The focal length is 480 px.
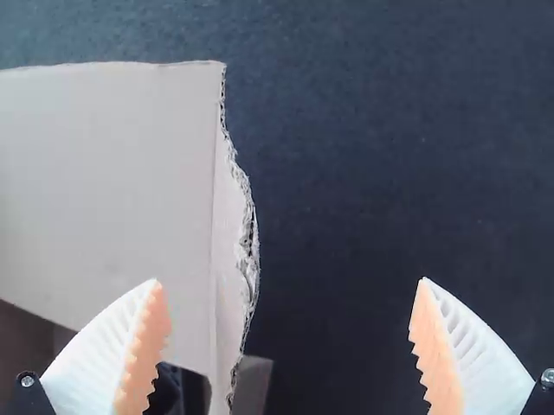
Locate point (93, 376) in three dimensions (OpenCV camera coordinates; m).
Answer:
(-0.043, 0.036, 0.094)

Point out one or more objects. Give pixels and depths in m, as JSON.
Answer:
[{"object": "lid", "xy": [112, 174], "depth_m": 0.184}]

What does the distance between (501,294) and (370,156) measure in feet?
0.392

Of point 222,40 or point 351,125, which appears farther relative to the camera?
point 222,40

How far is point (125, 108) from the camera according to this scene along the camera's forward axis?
0.580ft

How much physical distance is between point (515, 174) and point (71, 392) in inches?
10.70

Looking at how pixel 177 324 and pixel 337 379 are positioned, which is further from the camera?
pixel 337 379

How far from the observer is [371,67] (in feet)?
0.994

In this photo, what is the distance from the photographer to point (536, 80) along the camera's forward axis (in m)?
0.276

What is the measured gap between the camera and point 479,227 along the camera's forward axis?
26.7 centimetres

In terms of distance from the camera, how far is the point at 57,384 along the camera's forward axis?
90 millimetres

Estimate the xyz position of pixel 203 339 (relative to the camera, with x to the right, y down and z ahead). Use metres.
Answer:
(-0.033, 0.050, 0.187)

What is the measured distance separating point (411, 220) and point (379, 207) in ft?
0.070

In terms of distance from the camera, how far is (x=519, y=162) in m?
0.268

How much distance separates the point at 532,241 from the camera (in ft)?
0.843

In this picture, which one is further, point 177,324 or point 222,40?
point 222,40

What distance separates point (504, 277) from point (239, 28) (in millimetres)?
255

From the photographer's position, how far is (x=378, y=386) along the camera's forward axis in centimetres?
26.0
